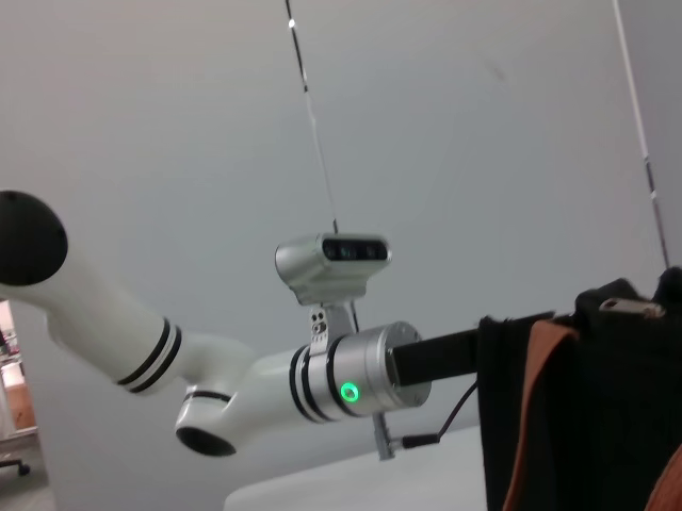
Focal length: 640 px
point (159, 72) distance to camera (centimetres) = 78
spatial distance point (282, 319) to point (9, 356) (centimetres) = 482
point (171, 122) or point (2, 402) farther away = point (2, 402)
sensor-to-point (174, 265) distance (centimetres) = 79
